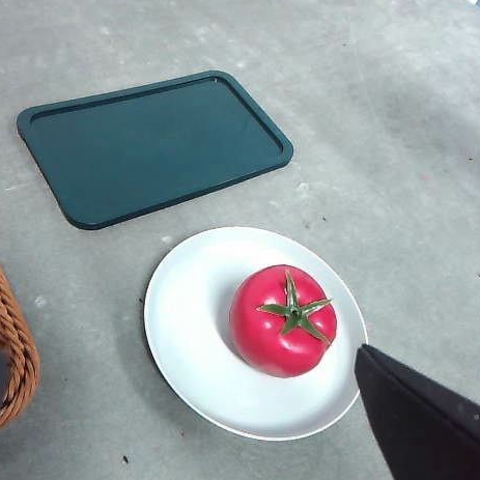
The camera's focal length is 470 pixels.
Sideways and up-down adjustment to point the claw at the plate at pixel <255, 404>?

53 mm to the right, 165 mm down

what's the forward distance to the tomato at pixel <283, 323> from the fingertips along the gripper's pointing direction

About 187 mm

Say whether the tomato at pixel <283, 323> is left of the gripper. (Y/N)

N

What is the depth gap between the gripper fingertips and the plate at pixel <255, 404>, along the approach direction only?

About 187 mm

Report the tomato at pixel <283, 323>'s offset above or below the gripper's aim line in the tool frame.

96 mm down

